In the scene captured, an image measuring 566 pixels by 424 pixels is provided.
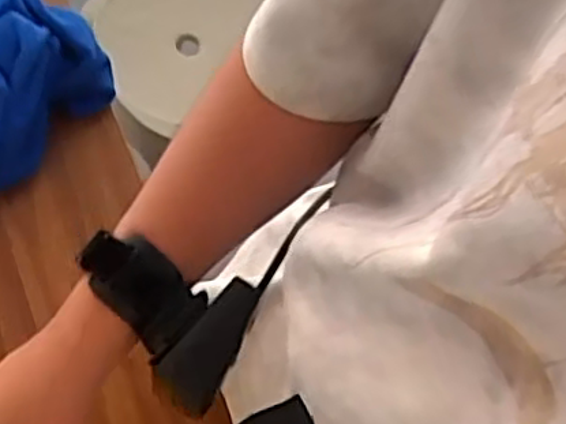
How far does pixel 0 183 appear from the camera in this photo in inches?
23.98

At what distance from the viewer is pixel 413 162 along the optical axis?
1.216 feet

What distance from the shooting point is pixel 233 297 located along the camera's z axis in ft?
1.382

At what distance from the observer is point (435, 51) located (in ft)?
1.098

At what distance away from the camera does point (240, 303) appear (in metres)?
0.422

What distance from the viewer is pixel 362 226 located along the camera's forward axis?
368 mm

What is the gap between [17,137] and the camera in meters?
0.602

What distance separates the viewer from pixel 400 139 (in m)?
0.371

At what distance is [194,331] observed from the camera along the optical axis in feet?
1.332
